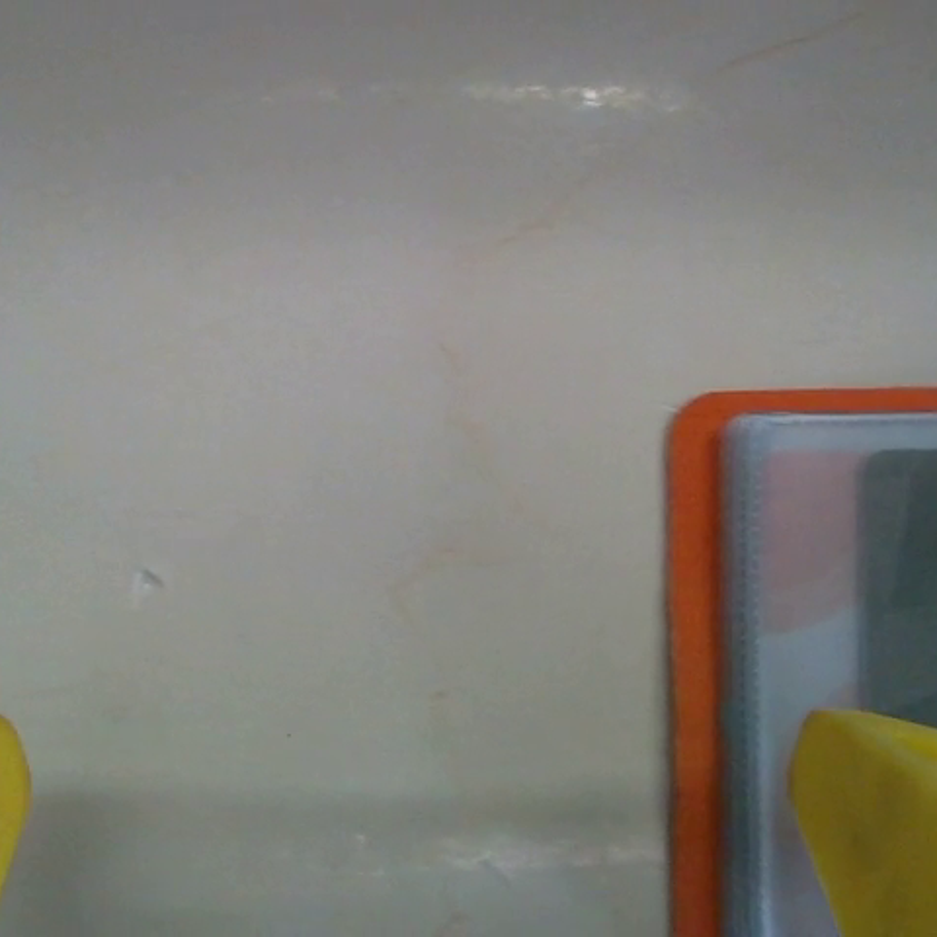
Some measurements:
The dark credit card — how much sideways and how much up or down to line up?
right 8.5 cm, up 0.2 cm

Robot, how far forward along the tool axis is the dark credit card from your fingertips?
3.3 cm

